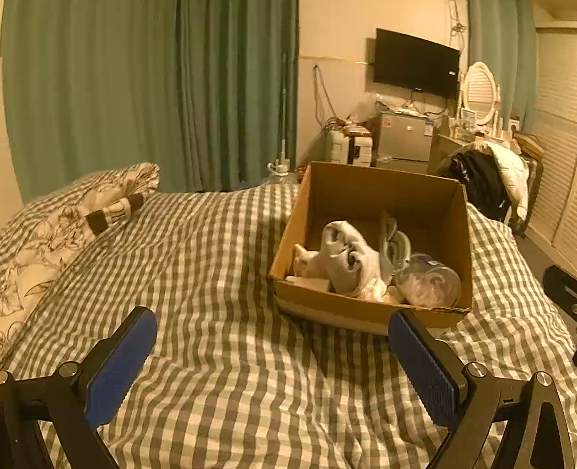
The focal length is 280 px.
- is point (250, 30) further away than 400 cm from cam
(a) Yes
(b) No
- b
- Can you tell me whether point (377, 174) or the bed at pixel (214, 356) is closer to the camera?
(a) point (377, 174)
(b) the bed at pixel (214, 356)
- b
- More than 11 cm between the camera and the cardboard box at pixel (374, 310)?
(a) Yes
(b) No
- a
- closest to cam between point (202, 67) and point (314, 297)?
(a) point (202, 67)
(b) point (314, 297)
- b
